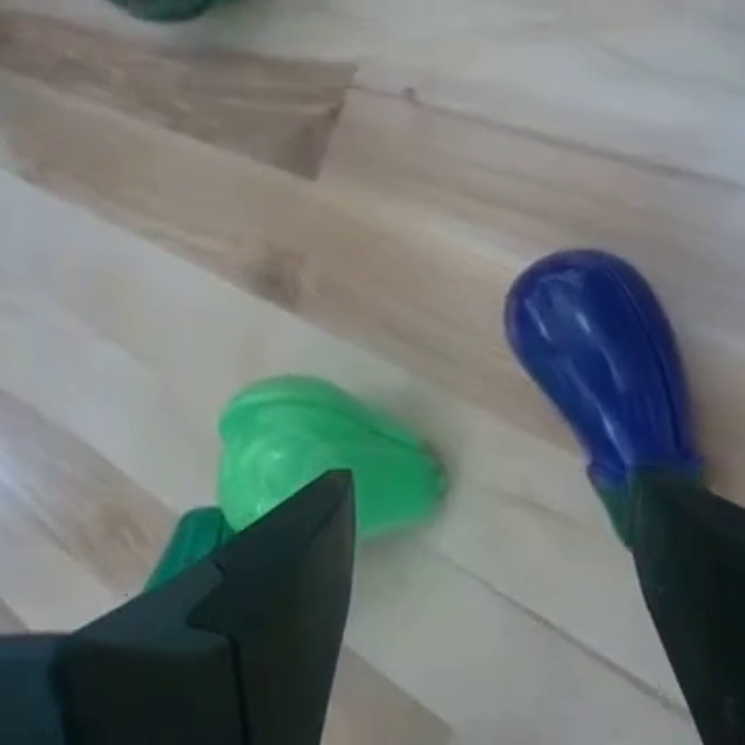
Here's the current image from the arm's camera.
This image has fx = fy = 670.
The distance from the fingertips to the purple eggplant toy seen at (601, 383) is 1.9 inches.
